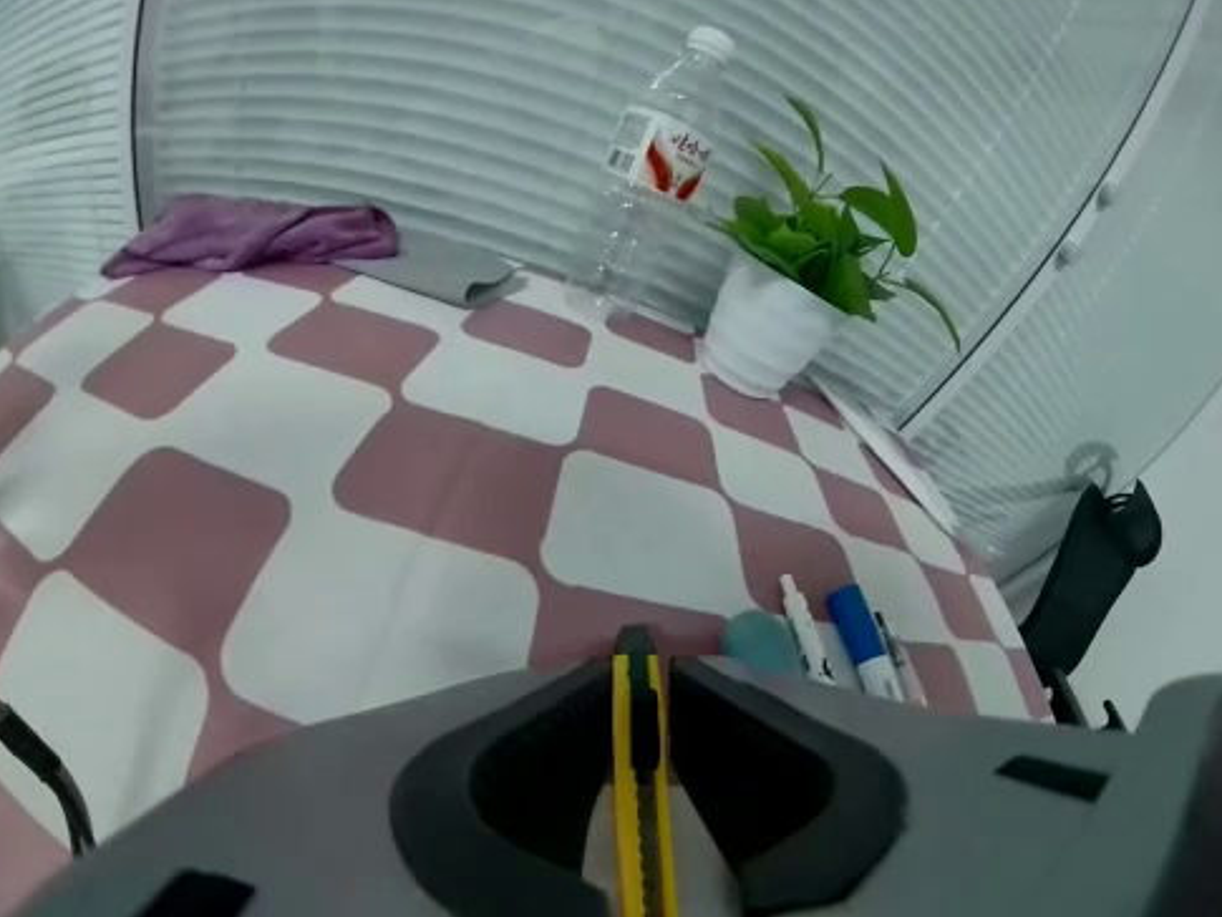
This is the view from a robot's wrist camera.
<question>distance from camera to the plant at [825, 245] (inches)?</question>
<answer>8.3 in</answer>
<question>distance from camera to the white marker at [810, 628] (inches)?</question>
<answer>6.0 in</answer>
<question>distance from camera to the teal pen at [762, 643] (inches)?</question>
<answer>5.1 in</answer>
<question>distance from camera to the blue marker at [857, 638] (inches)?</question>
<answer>6.2 in</answer>
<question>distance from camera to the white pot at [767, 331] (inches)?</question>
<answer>10.3 in</answer>
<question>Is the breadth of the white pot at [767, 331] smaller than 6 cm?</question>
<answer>no</answer>
